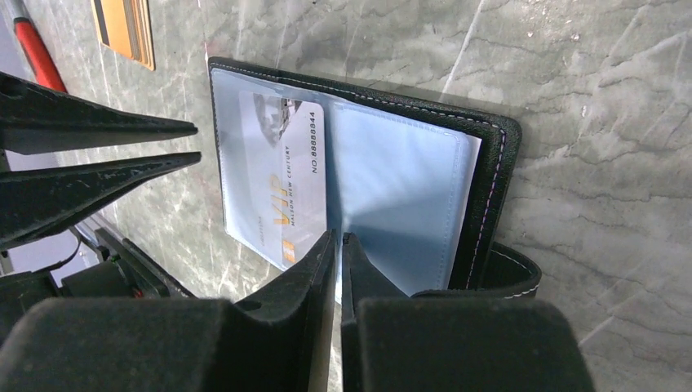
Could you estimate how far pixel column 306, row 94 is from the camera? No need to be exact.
It's 6 in away.

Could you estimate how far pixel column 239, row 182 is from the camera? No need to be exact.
It's 7 in away.

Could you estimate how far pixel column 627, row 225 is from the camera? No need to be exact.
It's 4 in away.

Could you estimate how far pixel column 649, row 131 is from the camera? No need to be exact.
It's 3 in away.

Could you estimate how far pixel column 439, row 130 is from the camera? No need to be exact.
It's 4 in away.

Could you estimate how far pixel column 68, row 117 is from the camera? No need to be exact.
It's 5 in away.

